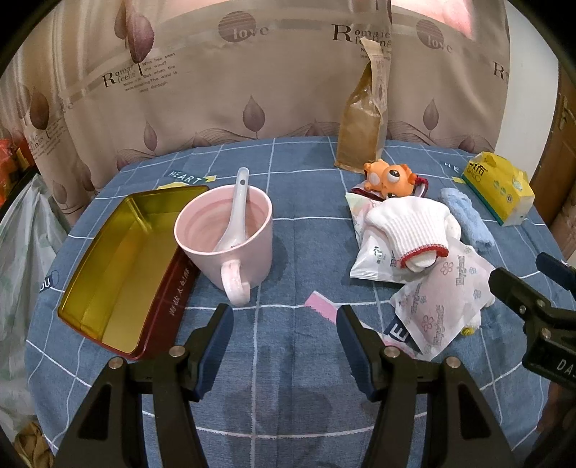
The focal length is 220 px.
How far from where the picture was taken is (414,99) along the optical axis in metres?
0.373

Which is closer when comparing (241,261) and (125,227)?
(241,261)

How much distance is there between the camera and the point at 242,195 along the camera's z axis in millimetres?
223

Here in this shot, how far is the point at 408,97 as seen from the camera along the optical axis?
1.218 ft

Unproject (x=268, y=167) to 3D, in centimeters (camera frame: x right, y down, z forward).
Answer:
(-2.9, -14.9, 39.1)

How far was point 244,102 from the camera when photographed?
417mm

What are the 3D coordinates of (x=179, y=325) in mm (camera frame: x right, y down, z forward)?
(-113, 83, 208)

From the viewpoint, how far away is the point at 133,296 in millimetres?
239

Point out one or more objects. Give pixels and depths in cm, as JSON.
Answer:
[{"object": "white spoon", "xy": [236, 208], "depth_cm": 22.7}, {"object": "pink mug", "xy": [225, 233], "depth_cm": 23.9}, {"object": "glove", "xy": [407, 223], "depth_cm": 19.5}, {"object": "open gold tin", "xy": [108, 266], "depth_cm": 26.0}]

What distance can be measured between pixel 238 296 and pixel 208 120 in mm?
465

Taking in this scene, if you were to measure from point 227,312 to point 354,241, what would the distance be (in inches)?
7.91

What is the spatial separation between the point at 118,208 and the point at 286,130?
0.401 metres

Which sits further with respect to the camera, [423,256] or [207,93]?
[207,93]

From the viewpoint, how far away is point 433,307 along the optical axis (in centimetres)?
15.6

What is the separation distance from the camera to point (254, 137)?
0.490m

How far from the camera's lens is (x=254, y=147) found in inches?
17.85

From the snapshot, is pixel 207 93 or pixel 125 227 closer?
pixel 125 227

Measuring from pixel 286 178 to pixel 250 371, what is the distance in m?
0.301
